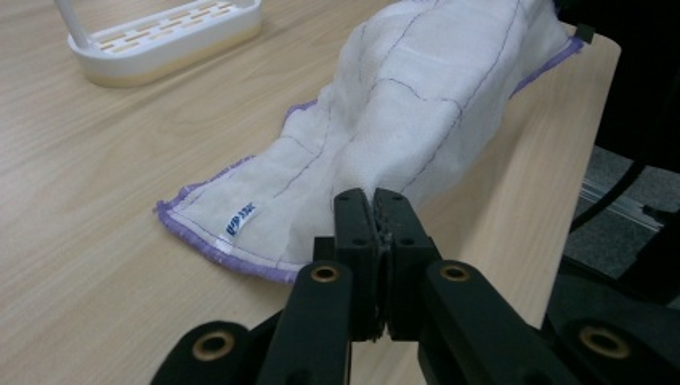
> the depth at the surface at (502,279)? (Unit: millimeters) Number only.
193
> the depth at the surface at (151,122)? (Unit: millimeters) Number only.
240
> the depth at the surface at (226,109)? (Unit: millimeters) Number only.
257
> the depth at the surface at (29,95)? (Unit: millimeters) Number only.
244
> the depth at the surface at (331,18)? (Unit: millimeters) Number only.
371
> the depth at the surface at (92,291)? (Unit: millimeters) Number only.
163
